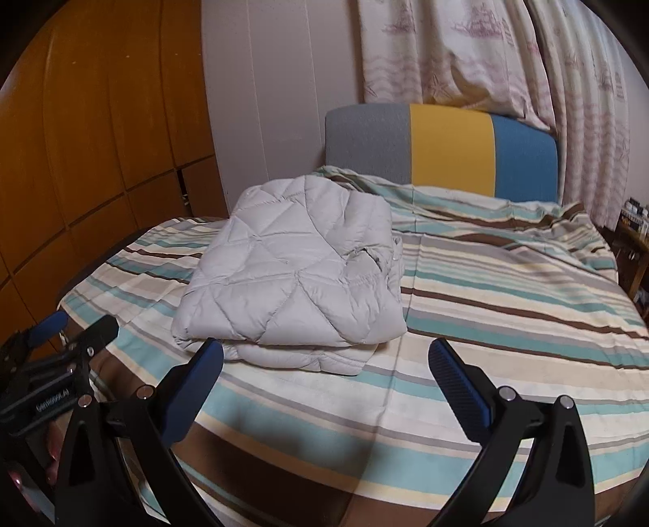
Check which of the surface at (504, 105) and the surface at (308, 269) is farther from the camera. The surface at (504, 105)
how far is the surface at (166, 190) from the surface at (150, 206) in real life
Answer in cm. 14.5 cm
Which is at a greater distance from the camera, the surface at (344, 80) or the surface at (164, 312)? The surface at (344, 80)
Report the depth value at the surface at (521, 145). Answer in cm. 72.0 cm
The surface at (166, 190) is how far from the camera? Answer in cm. 118.0 cm
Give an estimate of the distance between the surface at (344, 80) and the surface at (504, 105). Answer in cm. 80.5 cm
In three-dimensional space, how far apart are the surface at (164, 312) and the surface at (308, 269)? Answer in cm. 31.0 cm
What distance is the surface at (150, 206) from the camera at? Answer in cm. 109.3 cm
